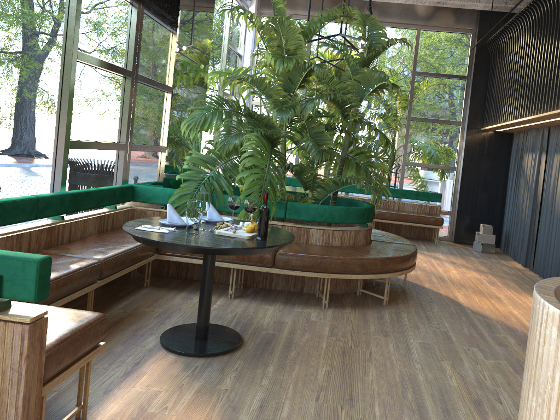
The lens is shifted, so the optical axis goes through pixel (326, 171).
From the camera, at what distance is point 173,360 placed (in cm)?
292

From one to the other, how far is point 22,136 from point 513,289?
5.08m

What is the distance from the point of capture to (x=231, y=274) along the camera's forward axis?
4188 millimetres

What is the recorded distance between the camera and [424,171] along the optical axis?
28.8ft

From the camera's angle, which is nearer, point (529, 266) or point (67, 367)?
point (67, 367)

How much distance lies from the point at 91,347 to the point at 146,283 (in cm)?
215

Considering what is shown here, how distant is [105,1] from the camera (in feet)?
13.8

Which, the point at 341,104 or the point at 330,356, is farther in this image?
the point at 341,104

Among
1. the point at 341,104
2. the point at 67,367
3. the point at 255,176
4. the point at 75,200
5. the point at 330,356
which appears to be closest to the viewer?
the point at 67,367

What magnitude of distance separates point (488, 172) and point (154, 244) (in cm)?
689

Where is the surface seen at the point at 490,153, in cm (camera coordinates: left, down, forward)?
(-286, -30, 846)

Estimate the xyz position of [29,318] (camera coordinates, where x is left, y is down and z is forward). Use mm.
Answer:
(1059, 526, 1733)

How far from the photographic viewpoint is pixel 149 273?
428 centimetres

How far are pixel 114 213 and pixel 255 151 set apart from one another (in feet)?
4.49

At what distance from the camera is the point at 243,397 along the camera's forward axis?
2567 millimetres

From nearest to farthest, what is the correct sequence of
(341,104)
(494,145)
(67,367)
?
(67,367) → (341,104) → (494,145)

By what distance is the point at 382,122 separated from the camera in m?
8.81

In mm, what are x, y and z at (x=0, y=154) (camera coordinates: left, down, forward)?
(2122, -109, 3165)

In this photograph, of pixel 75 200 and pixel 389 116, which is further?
pixel 389 116

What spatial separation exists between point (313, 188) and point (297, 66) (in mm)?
1265

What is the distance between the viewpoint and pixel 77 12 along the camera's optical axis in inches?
146

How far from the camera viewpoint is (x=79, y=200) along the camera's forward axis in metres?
3.75

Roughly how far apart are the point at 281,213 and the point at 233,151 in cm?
92
